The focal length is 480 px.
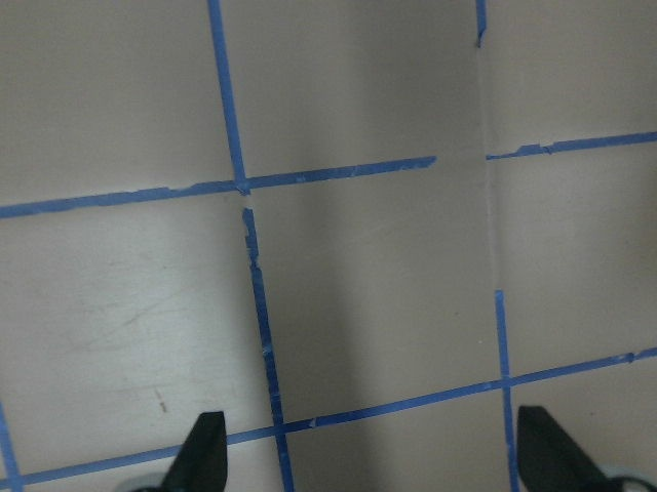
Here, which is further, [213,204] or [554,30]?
[554,30]

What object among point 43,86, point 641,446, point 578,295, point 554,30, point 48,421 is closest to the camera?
point 43,86

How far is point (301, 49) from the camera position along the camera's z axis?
0.426 metres

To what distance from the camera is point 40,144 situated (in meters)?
0.400

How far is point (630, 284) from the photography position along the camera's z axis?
0.517 meters

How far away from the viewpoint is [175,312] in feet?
1.434

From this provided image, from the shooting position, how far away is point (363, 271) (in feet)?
1.517

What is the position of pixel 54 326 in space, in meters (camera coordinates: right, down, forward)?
(-0.245, 0.070, 0.421)

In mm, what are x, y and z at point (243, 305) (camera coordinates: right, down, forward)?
(-82, 55, 447)

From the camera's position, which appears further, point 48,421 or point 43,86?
point 48,421

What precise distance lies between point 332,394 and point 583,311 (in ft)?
0.929

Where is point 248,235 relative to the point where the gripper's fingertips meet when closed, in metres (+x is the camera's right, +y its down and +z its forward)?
(-0.088, -0.069, 0.279)

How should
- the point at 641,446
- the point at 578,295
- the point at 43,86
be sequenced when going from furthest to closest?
1. the point at 641,446
2. the point at 578,295
3. the point at 43,86

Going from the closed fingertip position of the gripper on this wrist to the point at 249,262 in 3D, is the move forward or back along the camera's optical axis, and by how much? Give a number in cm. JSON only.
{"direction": "forward", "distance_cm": 28.3}

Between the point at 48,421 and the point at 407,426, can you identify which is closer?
the point at 48,421

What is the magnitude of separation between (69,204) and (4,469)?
25.1cm

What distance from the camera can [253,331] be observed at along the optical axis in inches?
17.78

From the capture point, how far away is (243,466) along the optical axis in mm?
467

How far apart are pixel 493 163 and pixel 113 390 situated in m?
0.421

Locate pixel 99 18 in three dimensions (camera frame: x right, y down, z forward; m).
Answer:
(-0.193, -0.191, 0.395)

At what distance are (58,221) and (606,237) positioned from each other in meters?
0.536

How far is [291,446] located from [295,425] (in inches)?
0.85

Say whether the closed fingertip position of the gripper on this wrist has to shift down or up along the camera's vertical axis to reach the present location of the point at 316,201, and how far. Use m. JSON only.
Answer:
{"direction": "up", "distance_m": 0.101}

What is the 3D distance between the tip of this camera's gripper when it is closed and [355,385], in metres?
0.326

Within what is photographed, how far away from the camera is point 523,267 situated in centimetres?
49.1

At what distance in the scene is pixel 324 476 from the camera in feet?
1.583

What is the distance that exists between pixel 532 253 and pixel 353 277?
7.45 inches
